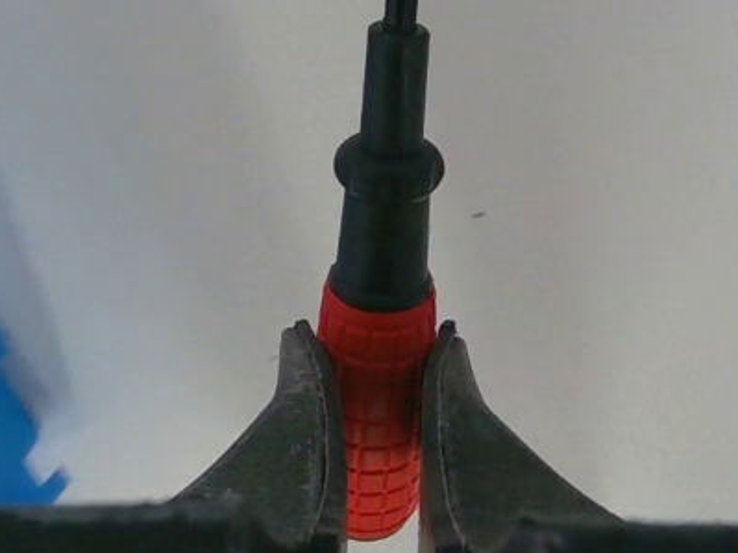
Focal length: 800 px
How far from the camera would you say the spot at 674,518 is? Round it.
37 cm

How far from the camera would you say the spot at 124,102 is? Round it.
32 cm

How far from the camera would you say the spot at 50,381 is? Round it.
35 cm

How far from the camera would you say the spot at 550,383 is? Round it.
35 cm

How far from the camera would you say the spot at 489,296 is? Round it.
34 cm

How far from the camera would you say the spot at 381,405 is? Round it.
10 cm

